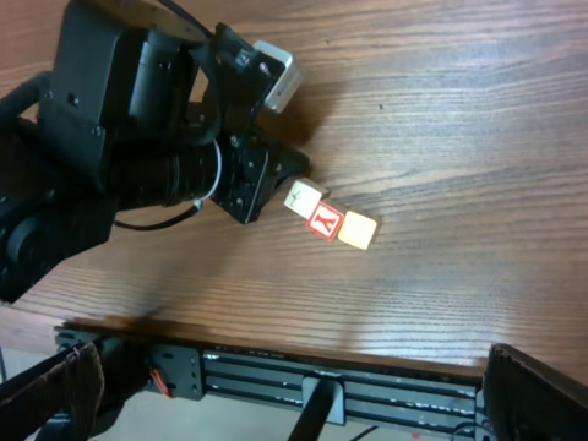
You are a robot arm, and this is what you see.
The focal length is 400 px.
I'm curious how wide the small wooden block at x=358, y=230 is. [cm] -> 3.0 cm
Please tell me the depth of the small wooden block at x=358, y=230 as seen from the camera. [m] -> 0.379 m
